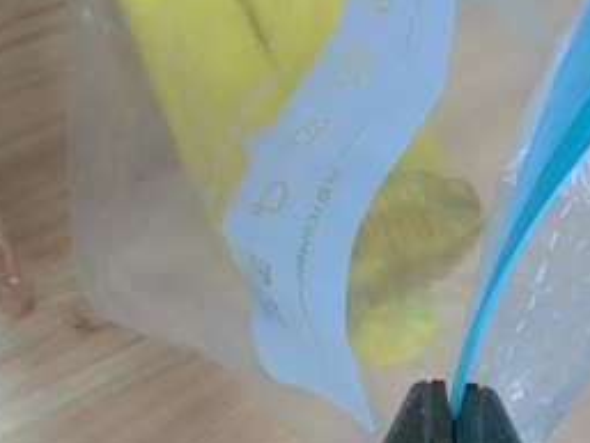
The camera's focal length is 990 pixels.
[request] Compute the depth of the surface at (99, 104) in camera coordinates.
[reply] About 0.333 m
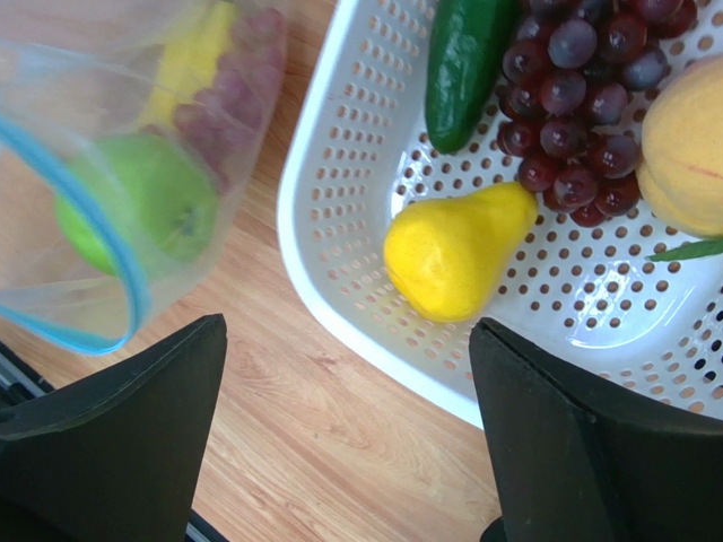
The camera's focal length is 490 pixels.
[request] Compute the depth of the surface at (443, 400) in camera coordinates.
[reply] About 0.240 m
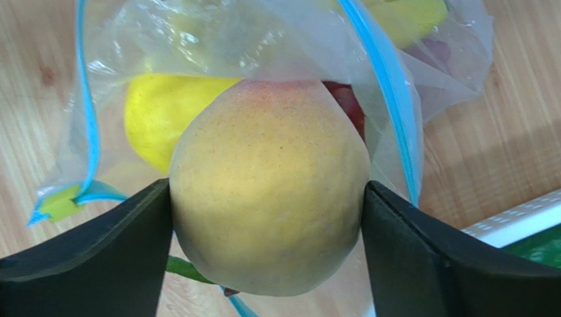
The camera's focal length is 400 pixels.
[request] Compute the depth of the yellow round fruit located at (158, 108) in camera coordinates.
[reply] About 0.184 m
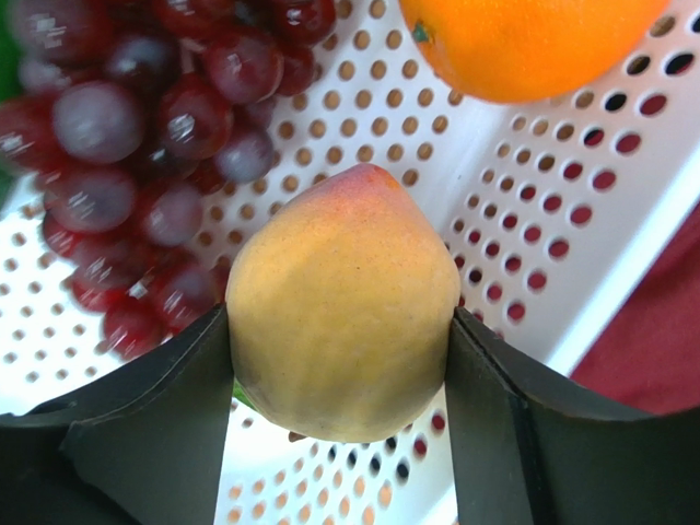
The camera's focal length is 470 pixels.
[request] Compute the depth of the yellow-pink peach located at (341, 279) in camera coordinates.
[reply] About 0.118 m
